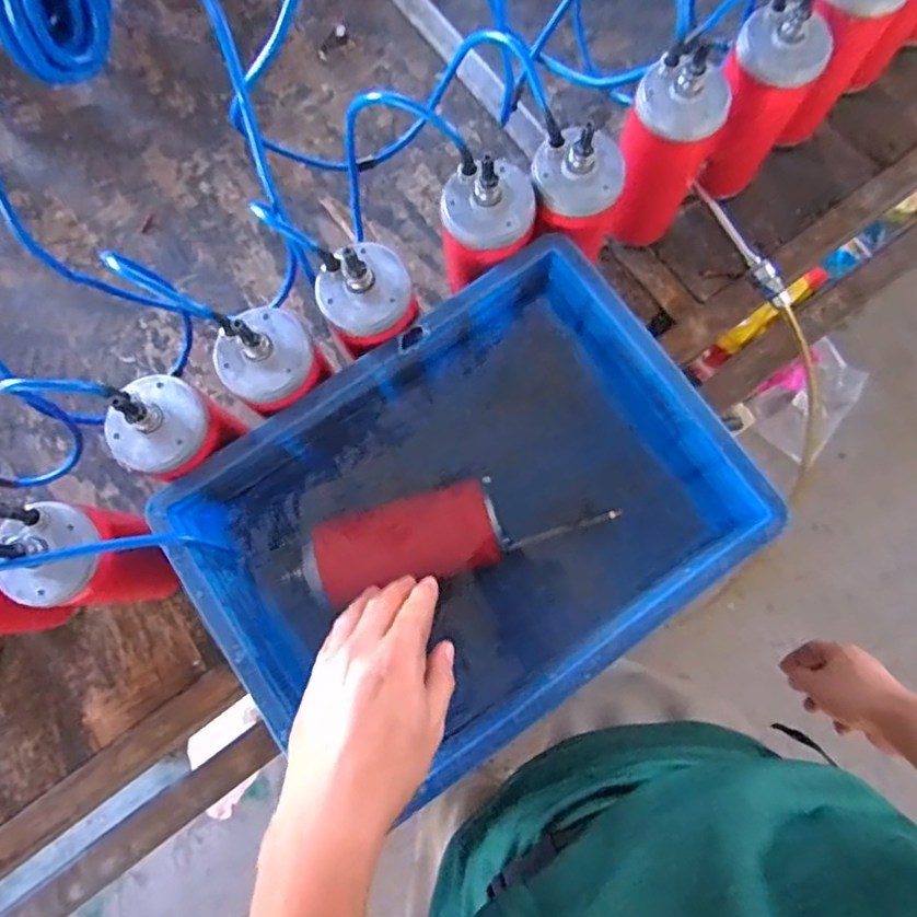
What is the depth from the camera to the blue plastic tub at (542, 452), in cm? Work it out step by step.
Opposite edges: (240, 682), (676, 367)
True size across the line of sight ≈ 45.2 cm
Size in pixels = sqrt((676 - 240)^2 + (682 - 367)^2) = 538 px
Focal length ≈ 620 px
Depth = focal length * true size / size in pixels = 620 * 45.2 / 538 = 52.1 cm
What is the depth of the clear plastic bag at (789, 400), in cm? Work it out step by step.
Opposite edges: (844, 358), (767, 443)
True size across the line of sight ≈ 26.0 cm
Size in pixels = sqrt((844 - 767)^2 + (443 - 358)^2) = 115 px
Depth = focal length * true size / size in pixels = 620 * 26.0 / 115 = 140.2 cm
